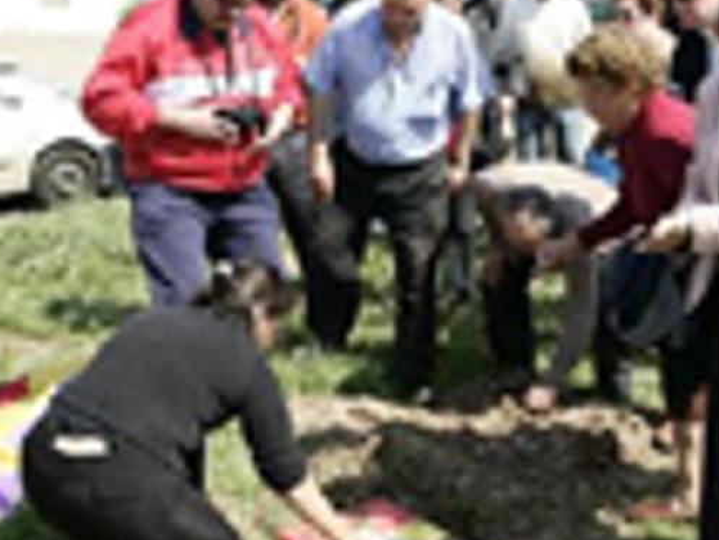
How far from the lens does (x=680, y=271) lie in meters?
4.36

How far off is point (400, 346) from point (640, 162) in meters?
2.02

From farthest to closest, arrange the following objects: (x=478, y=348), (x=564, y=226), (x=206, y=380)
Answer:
(x=478, y=348) → (x=564, y=226) → (x=206, y=380)

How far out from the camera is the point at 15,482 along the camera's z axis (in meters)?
4.74

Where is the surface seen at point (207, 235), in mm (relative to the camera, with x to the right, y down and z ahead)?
(-588, -135, 5290)

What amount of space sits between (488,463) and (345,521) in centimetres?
94

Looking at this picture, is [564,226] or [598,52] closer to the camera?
[598,52]

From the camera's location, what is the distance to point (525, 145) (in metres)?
9.25

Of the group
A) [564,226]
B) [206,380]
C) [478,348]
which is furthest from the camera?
[478,348]

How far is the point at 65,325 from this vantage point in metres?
7.43

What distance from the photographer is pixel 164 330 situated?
3.82 metres

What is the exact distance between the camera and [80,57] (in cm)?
3203

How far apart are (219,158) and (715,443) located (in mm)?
2150

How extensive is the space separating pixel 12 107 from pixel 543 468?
7823 millimetres

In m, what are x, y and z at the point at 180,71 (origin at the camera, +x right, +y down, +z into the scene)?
(-0.65, -0.72, 4.95)

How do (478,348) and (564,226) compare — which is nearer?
(564,226)

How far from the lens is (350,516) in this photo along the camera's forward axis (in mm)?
4726

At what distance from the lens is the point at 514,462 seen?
5144 millimetres

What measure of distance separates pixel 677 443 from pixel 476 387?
4.61 feet

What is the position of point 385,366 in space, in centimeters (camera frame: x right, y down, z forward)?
(12, 45, 631)

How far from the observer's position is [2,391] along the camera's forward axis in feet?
19.3

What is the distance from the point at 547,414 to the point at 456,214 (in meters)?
1.98

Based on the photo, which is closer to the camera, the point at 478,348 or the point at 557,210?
the point at 557,210
